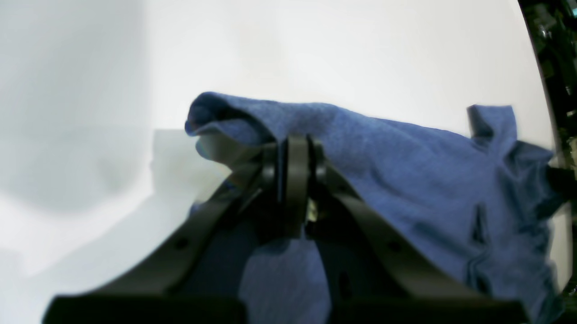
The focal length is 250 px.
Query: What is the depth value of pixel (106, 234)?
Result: 15.2 cm, roughly.
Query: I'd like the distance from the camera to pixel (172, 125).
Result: Roughly 18.2 cm.
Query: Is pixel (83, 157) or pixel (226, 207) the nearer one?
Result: That would be pixel (226, 207).
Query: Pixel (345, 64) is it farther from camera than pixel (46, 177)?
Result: Yep
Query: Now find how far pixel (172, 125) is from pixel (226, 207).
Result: They're about 13.2 cm apart.
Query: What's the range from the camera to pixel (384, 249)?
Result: The camera is 6.2 cm from pixel (384, 249).
